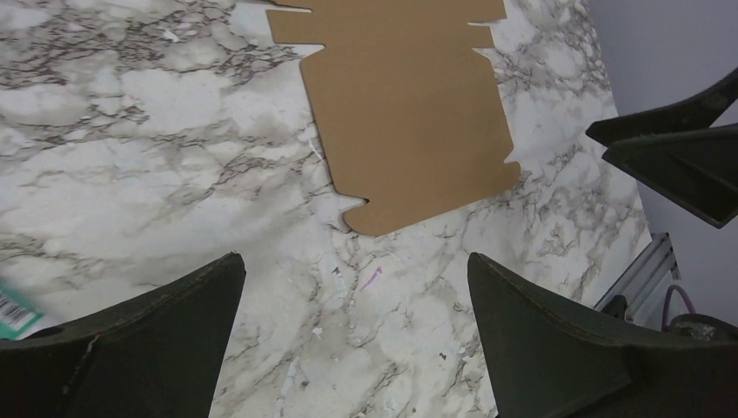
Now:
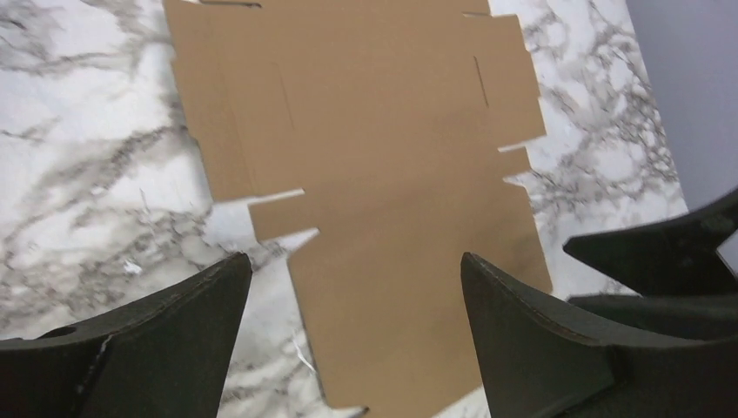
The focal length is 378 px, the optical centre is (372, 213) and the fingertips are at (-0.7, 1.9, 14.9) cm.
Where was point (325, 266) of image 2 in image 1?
[330, 77]
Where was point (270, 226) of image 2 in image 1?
[284, 33]
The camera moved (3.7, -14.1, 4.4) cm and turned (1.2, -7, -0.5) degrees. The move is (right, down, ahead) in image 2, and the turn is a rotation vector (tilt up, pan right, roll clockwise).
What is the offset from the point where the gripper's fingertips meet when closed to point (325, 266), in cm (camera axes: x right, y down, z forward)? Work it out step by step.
Same point in image 1: (330, 77)
Lens distortion: small
Without the rotation = (330, 77) rotated by (-1.2, 7, 0.5) degrees = (378, 86)
Disparity in y = 86 - 266 = -180 px
Pixels from centre = 86 - 213 = -127 px
Depth = (focal length · move down - pixels from centre · move ahead) / disparity = (378 · (-14.1) - (-127) · 4.4) / (-180) = (-5329.8 - (-558.8)) / (-180) = -4771 / (-180) = 26.5 cm
Right of the camera = (x - centre x) · depth / focal length = (325 - 372) · 26.5 / 378 = -3.3 cm
Down from the camera = (y - centre y) · depth / focal length = (266 - 213) · 26.5 / 378 = 3.7 cm
Offset = (right, down, depth) - fingertips = (-3.3, 3.7, 26.5) - (-0.7, 1.9, 14.9) = (-2.6, 1.8, 11.6) cm
Would closing now pinch that exact spot? no
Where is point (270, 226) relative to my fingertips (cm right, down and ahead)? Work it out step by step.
Same point in image 1: (284, 33)
Lens distortion: small
Without the rotation = (284, 33) rotated by (-1.2, 7, 0.5) degrees = (334, 46)
Disparity in y = 46 - 226 = -180 px
Pixels from centre = 46 - 213 = -167 px
Depth = (focal length · move down - pixels from centre · move ahead) / disparity = (378 · (-14.1) - (-167) · 4.4) / (-180) = (-5329.8 - (-734.8)) / (-180) = -4595 / (-180) = 25.5 cm
Right of the camera = (x - centre x) · depth / focal length = (270 - 372) · 25.5 / 378 = -6.9 cm
Down from the camera = (y - centre y) · depth / focal length = (226 - 213) · 25.5 / 378 = 0.9 cm
Offset = (right, down, depth) - fingertips = (-6.9, 0.9, 25.5) - (-0.7, 1.9, 14.9) = (-6.2, -1.0, 10.6) cm
Would closing now pinch that exact spot? no
